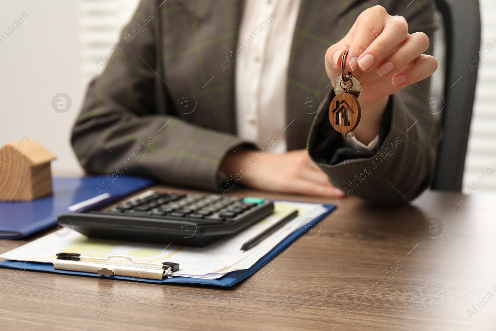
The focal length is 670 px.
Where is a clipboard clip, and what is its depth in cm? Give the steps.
Position in the image: (113, 268)
Opposite edges: (53, 261), (178, 269)
Size in the image = √((178 − 53)² + (269 − 261)²) = 125 px
Actual size ≈ 9.7 cm
Depth = focal length × actual size / size in the image = 670 × 9.7 / 125 = 52.0 cm
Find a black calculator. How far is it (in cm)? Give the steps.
Position in the image: (171, 218)
Opposite edges: (59, 224), (272, 212)
Size in the image = √((272 − 59)² + (224 − 212)²) = 213 px
Actual size ≈ 18.4 cm
Depth = focal length × actual size / size in the image = 670 × 18.4 / 213 = 57.9 cm
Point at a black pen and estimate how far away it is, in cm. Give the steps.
Position in the image: (267, 231)
Opposite edges: (241, 249), (297, 211)
Size in the image = √((297 − 241)² + (249 − 211)²) = 68 px
Actual size ≈ 6.0 cm
Depth = focal length × actual size / size in the image = 670 × 6.0 / 68 = 59.1 cm
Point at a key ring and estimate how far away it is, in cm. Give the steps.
Position in the image: (343, 68)
Opposite edges: (344, 51), (346, 85)
Size in the image = √((346 − 344)² + (85 − 51)²) = 34 px
Actual size ≈ 2.6 cm
Depth = focal length × actual size / size in the image = 670 × 2.6 / 34 = 51.2 cm
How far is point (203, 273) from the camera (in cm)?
50.7
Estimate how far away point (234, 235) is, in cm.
59.6
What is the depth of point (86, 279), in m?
0.514
